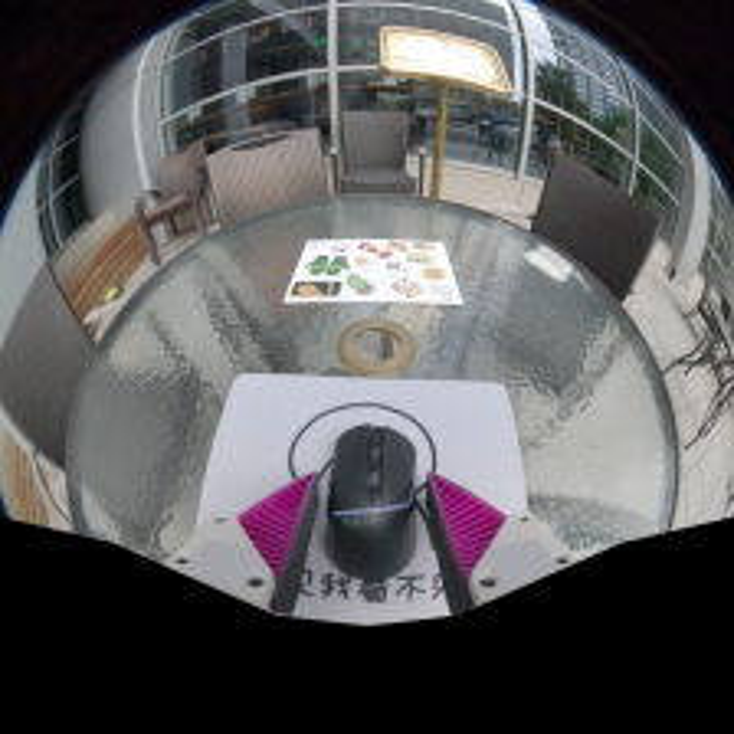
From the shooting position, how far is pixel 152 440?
0.224 metres

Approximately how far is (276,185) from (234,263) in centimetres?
82.8

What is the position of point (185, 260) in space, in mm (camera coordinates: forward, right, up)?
(433, -345, 200)

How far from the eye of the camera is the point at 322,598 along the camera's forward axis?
15.1 cm

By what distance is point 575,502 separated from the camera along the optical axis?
181mm

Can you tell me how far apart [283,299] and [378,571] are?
1.009ft

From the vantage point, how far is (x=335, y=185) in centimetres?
167.6

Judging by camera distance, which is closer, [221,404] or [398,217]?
[221,404]

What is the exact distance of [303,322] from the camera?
31.4 centimetres

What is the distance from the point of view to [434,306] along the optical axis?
1.073 feet

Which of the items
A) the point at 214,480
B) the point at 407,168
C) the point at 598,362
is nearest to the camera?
the point at 214,480

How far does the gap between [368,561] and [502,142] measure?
3.294 meters

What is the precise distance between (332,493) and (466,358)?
18.6cm

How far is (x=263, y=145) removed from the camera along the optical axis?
866mm

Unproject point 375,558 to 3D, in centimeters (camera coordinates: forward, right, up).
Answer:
(15.0, 0.5, -12.1)

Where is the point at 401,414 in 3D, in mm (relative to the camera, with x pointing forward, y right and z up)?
(242, 29, -41)

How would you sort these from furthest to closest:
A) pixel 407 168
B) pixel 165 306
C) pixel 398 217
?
pixel 407 168 > pixel 398 217 > pixel 165 306

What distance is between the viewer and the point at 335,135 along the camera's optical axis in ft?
6.044

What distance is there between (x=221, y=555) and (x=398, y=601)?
14.7 cm

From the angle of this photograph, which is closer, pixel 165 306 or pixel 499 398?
pixel 499 398

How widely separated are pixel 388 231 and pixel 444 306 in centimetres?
20.3

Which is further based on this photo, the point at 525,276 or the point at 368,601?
the point at 525,276

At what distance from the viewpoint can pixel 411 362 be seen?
277 mm
